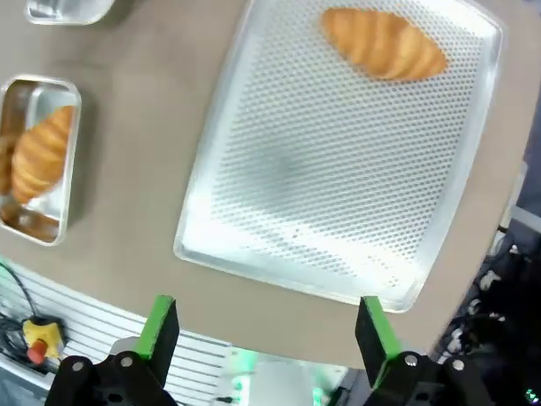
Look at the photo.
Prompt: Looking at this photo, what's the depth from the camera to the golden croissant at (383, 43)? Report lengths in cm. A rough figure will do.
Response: 27cm or so.

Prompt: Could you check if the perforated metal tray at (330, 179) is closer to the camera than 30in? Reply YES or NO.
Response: YES.

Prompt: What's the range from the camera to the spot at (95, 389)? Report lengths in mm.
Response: It's 78mm away.

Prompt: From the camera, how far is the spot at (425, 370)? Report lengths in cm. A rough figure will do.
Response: Estimated at 9cm.

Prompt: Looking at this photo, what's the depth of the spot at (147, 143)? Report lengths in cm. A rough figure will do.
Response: Roughly 34cm.

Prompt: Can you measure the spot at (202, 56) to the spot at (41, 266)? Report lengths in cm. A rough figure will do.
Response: Estimated: 37cm.

